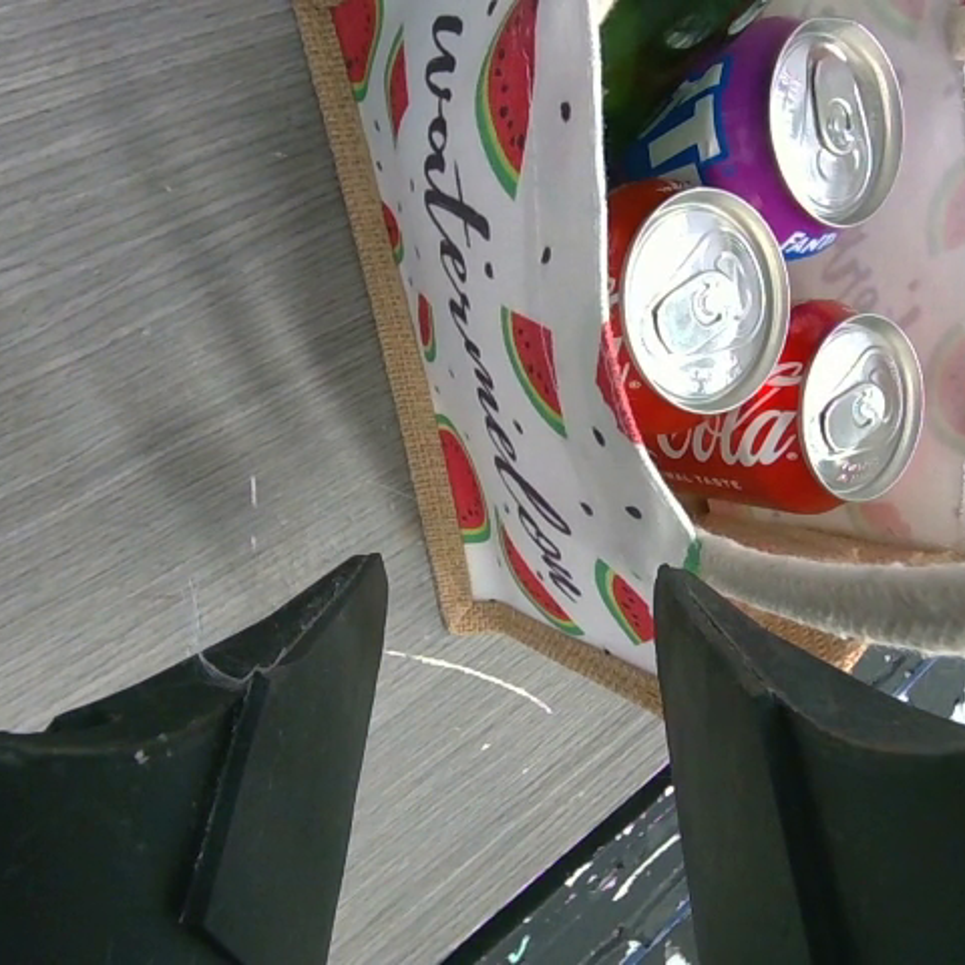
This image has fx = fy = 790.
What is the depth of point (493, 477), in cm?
23.1
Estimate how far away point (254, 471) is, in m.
0.25
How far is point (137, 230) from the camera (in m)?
0.23
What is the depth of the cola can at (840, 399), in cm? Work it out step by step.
Real span: about 6.9 cm
Endpoints: (734, 502), (905, 338)
Span in pixels = sqrt((905 - 734)^2 + (502 - 338)^2) = 237 px
Distance from the camera = focal length * real span / span in pixels = 790 * 6.9 / 237 = 23.0 cm
